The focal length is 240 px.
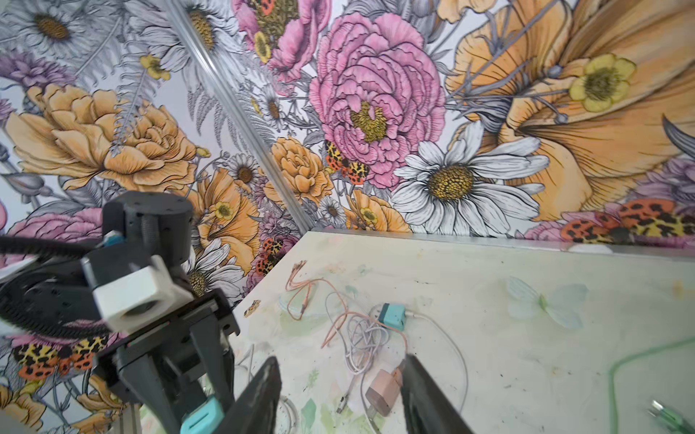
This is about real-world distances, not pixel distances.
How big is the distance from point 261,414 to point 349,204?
2.470ft

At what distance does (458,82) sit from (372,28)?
0.184 metres

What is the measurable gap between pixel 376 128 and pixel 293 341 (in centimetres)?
50.7

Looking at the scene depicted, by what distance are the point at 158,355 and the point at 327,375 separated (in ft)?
1.117

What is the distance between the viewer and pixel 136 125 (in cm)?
67.5

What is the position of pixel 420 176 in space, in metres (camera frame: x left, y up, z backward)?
(-0.188, 0.117, -0.576)

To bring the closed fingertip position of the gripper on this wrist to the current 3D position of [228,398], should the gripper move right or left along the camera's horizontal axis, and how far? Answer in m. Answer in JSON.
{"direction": "left", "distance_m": 0.086}

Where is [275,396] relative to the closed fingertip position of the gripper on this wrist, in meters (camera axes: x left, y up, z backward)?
(0.022, -0.003, 0.010)

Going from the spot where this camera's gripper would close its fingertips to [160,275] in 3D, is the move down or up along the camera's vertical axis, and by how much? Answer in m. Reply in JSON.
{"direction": "up", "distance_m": 0.022}

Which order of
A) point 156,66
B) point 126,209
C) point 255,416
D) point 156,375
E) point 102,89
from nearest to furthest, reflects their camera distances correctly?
1. point 255,416
2. point 156,375
3. point 126,209
4. point 102,89
5. point 156,66

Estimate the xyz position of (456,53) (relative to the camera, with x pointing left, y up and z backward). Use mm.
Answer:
(-188, 268, -393)

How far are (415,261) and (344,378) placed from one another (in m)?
0.289

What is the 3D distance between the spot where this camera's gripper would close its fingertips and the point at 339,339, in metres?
0.456

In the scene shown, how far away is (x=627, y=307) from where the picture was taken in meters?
0.334

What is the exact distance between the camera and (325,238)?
2.930 feet

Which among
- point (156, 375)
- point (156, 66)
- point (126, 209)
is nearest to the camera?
point (156, 375)

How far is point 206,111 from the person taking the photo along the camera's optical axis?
0.789 meters

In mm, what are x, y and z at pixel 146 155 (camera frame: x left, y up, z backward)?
(554, 198, -691)

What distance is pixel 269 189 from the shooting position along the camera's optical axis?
0.950m

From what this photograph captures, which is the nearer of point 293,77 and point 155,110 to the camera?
point 293,77

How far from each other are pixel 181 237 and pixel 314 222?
0.780 meters

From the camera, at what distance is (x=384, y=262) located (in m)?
0.638

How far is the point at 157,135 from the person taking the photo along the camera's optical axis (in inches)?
27.83

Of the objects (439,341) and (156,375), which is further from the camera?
(439,341)

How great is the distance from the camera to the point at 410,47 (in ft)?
1.408

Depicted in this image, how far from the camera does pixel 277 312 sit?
69.0cm

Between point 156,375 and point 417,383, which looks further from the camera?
point 156,375
